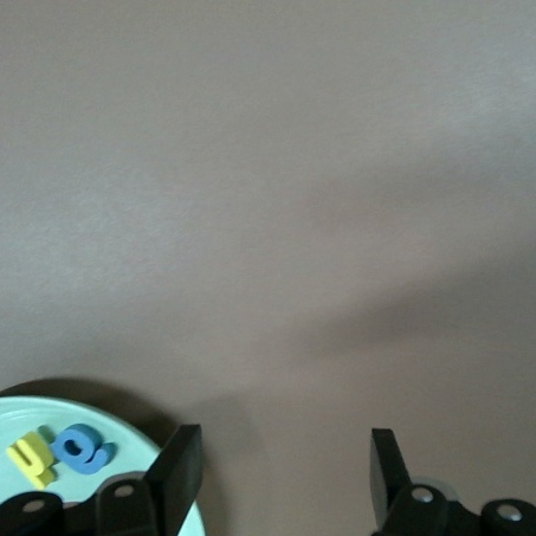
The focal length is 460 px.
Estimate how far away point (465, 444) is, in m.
0.294
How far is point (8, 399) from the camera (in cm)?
25.5
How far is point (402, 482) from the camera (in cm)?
12.2
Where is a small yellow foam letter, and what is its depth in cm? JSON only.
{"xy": [30, 452], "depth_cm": 27.2}
